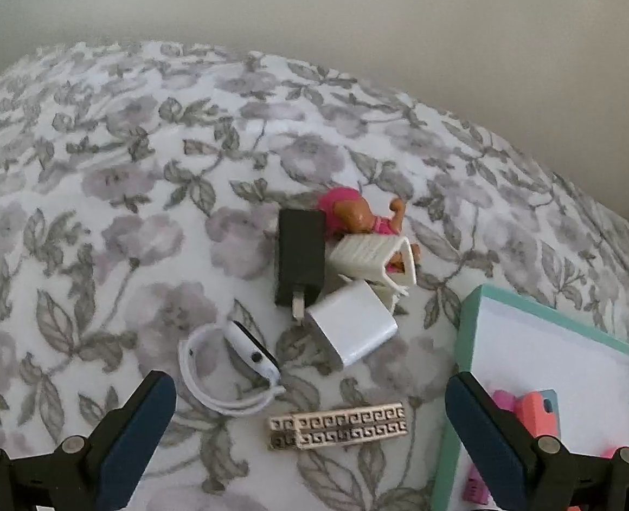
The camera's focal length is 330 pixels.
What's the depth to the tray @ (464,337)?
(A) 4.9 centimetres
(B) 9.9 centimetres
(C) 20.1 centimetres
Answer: (C) 20.1 centimetres
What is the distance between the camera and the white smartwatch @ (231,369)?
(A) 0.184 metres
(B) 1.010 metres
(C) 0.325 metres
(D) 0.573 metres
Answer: (A) 0.184 metres
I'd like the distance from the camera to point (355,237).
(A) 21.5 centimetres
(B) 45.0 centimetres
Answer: (A) 21.5 centimetres
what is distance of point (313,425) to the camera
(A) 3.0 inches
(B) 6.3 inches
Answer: (B) 6.3 inches
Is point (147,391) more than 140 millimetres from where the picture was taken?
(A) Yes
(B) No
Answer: (B) No
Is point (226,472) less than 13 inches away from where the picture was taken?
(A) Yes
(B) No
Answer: (A) Yes
